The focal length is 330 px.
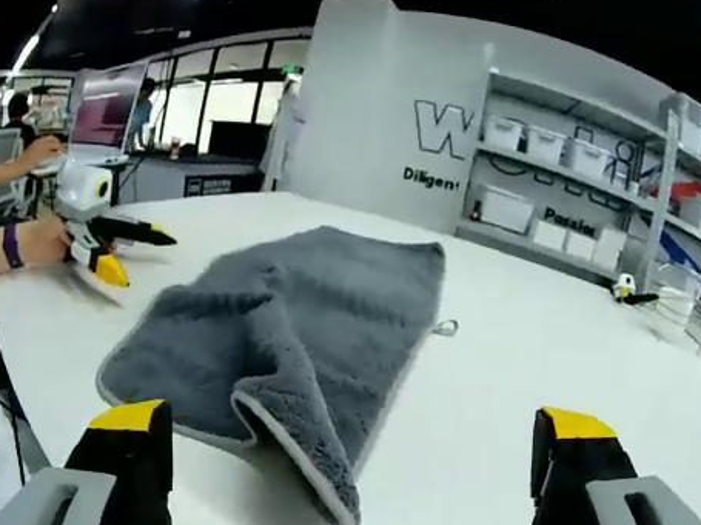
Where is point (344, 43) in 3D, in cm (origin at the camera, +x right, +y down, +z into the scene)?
(-4.8, -200.7, 251.2)

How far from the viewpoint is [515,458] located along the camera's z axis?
0.695 feet

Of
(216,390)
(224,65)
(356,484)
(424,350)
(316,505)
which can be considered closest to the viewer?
(316,505)

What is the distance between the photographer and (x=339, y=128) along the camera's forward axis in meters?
2.765

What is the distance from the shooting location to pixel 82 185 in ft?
0.993

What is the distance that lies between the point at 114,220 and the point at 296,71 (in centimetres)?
371.8

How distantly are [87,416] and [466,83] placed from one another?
120.06 inches

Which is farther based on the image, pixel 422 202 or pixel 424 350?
pixel 422 202

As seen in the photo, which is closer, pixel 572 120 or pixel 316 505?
pixel 316 505

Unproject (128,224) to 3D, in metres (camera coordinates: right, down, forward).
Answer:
(-0.322, -0.056, 0.393)

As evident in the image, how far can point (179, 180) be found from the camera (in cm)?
212.9

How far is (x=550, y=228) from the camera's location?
1.947 meters

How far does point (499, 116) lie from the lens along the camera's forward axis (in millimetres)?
2367

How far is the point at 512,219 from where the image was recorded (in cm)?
221.3

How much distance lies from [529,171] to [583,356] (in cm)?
245.5

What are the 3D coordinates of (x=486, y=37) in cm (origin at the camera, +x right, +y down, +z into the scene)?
(122.8, -201.9, 223.8)

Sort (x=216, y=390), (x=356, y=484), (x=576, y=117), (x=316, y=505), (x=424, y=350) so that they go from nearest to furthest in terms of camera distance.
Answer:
1. (x=316, y=505)
2. (x=356, y=484)
3. (x=216, y=390)
4. (x=424, y=350)
5. (x=576, y=117)

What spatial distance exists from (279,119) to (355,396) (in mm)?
2774

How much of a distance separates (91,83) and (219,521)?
108.6 cm

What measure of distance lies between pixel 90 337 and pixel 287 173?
2.935 meters

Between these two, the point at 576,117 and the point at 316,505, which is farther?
the point at 576,117

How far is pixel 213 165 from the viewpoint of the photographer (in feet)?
7.651

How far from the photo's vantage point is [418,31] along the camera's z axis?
241.8cm
